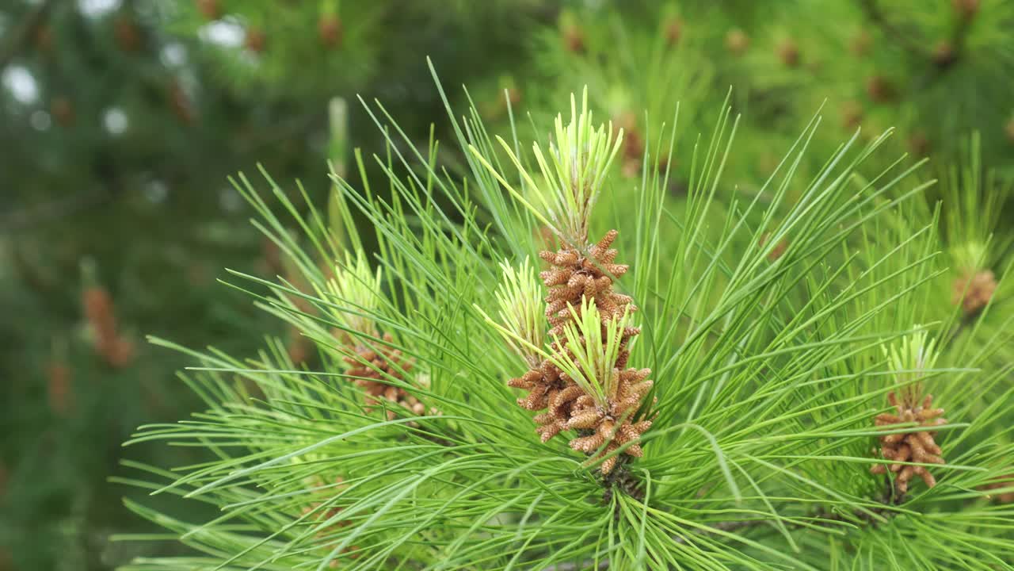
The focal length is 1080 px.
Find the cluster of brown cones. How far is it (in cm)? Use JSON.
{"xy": [560, 386], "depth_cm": 35.8}
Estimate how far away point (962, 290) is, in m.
0.496
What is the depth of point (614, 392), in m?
0.346
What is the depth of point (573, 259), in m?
0.348
